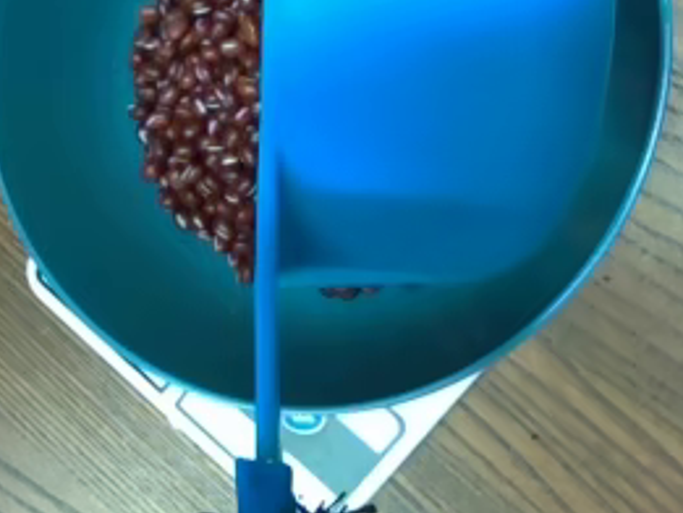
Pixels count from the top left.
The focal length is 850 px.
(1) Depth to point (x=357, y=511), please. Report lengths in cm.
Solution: 30.2
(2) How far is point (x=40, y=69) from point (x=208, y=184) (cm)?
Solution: 5.8
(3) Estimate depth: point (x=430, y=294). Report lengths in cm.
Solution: 24.1
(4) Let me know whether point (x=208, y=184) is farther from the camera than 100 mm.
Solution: Yes.
